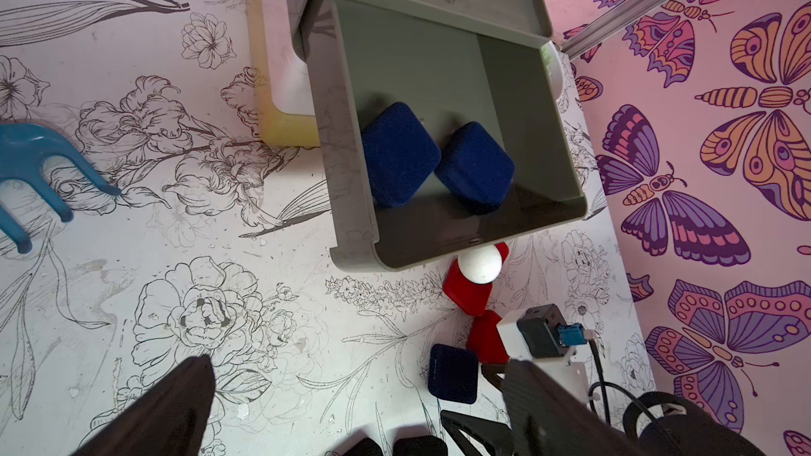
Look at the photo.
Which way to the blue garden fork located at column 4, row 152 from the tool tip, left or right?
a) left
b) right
a
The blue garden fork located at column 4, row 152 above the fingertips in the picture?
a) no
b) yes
b
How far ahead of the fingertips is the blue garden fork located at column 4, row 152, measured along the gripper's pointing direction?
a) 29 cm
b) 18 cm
b
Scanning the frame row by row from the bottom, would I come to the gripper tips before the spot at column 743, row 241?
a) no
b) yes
b
